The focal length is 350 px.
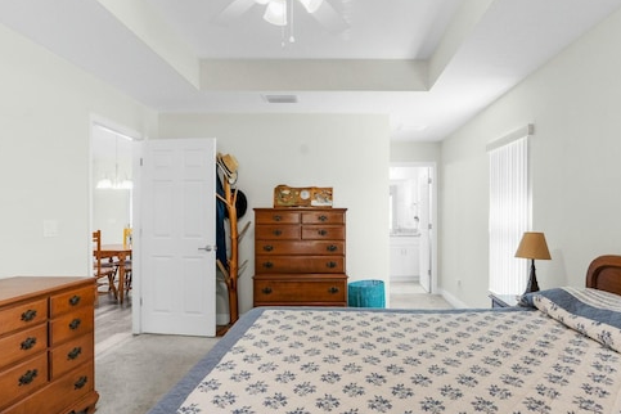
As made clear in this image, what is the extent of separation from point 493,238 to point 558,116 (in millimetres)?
1542

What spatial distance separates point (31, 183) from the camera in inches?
104

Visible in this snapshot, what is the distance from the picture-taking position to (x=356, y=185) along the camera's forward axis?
13.8 ft

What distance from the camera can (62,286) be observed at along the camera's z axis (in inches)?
86.5

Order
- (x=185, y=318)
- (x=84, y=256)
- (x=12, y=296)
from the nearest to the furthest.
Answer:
(x=12, y=296) → (x=84, y=256) → (x=185, y=318)

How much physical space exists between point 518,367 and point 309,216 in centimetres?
254

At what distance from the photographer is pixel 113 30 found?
8.14 feet

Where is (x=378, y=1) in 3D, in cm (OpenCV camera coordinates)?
(50, -148, 253)

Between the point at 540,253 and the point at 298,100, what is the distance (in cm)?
270

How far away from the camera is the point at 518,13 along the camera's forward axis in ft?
6.59

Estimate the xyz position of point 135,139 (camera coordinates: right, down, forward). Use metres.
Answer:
(-1.86, -0.72, 3.99)

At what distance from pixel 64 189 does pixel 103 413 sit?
168 cm

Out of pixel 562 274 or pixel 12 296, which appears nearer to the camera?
pixel 12 296

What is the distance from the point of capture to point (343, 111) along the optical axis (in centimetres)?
411

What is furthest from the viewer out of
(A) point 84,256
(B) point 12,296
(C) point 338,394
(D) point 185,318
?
(D) point 185,318

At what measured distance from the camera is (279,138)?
4.29 meters

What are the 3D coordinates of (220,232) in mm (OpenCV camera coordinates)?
(-1000, 290, 4087)

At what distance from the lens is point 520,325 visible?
1.64m

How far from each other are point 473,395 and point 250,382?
0.72m

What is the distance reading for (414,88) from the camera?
11.1 feet

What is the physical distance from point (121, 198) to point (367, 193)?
243 inches

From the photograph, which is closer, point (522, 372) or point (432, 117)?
point (522, 372)

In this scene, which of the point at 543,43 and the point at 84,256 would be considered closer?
the point at 543,43
